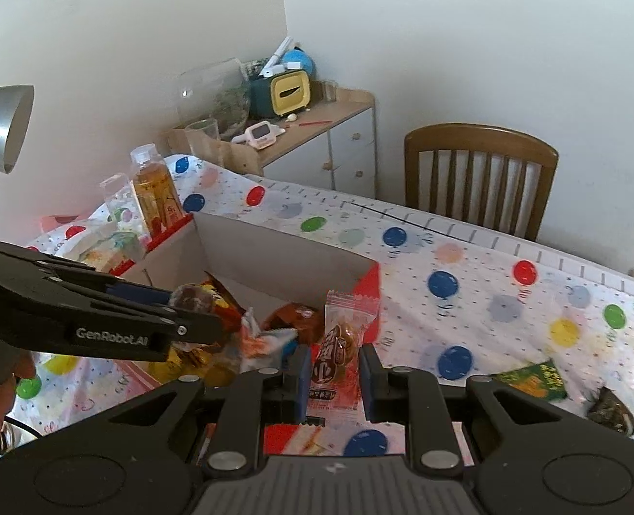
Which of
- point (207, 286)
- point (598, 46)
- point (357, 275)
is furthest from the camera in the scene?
point (598, 46)

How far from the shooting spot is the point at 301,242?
1.313 feet

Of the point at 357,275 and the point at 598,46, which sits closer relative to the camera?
the point at 357,275

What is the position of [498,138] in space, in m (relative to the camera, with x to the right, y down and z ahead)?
(0.493, -0.330, 0.871)

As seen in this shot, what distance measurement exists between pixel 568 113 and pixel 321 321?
99.1 centimetres

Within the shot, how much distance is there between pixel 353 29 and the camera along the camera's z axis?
1.056m

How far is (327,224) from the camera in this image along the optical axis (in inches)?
23.96

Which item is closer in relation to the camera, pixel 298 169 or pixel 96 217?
pixel 96 217

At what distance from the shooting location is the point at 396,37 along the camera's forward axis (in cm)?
99.5

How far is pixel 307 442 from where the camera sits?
0.309m

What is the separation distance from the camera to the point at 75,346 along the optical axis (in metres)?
0.116

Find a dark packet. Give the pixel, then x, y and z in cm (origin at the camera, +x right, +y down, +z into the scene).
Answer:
[612, 410], at (29.3, 15.1, 24.7)

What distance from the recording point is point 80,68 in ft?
2.111

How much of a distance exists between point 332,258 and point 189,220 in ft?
0.719

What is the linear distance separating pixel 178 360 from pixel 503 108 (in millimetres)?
1080

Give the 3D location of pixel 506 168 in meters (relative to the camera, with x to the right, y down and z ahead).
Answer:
(0.546, -0.264, 0.928)

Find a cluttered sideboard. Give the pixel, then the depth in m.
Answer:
(299,128), 0.977 m

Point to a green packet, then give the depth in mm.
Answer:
(532, 378), 320 mm

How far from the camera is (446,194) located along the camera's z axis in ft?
3.411

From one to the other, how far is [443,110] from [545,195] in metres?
0.422

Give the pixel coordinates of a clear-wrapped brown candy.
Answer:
(338, 351)
